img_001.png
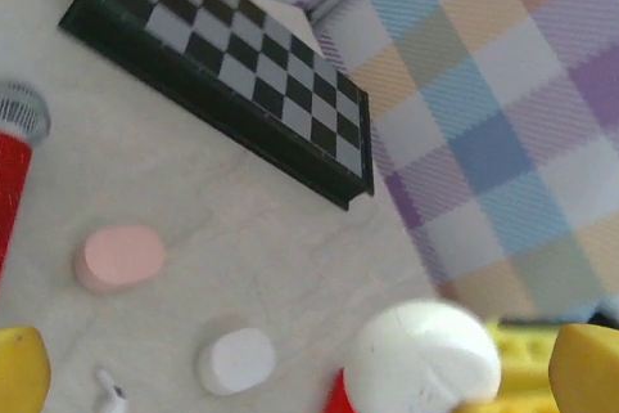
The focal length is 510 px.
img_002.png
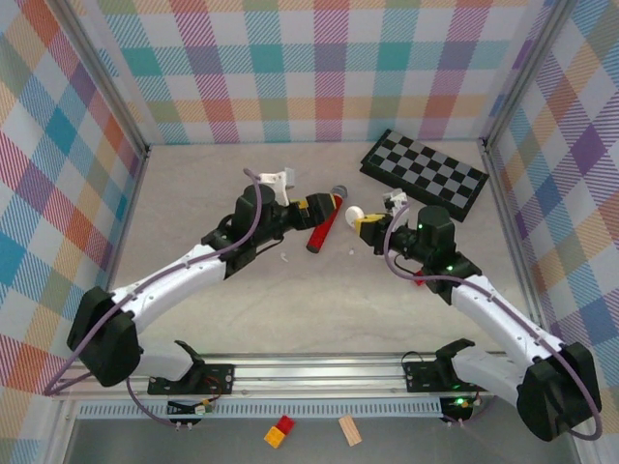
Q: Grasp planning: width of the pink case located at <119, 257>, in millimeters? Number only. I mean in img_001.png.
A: 43
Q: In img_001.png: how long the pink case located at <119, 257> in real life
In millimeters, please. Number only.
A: 61
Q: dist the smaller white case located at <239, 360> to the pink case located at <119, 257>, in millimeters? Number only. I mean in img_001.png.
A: 112
